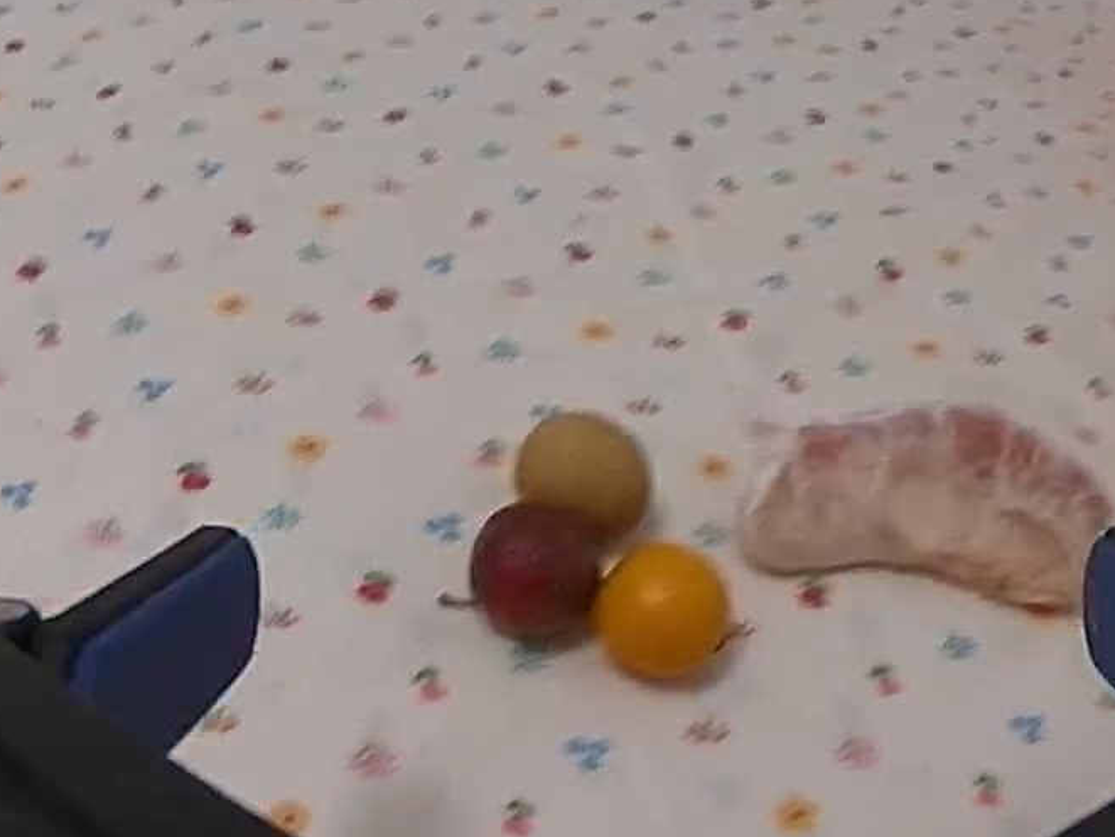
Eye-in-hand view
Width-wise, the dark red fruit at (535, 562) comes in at 2 cm.
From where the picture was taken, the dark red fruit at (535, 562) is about 22 cm away.
